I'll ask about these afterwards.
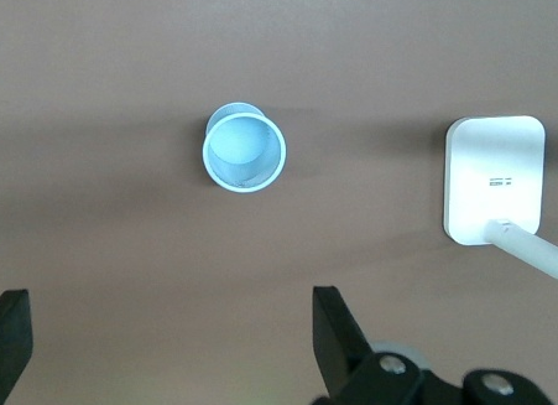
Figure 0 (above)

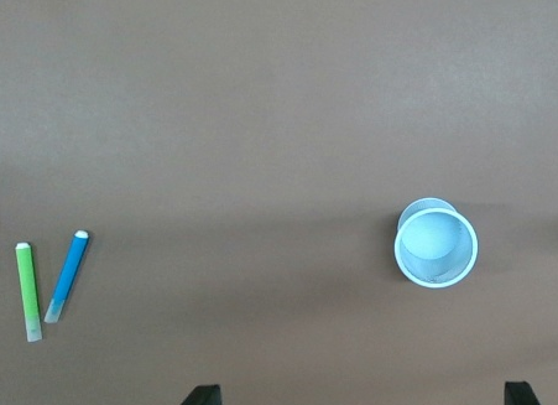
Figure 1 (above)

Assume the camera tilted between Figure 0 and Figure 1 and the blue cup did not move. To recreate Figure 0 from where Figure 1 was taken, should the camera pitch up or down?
down

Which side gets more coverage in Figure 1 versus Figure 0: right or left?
left

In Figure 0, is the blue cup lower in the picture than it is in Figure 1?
no

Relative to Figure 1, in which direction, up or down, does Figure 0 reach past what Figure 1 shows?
down

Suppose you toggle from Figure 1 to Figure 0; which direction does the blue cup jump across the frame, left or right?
left

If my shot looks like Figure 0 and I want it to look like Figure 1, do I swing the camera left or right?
left

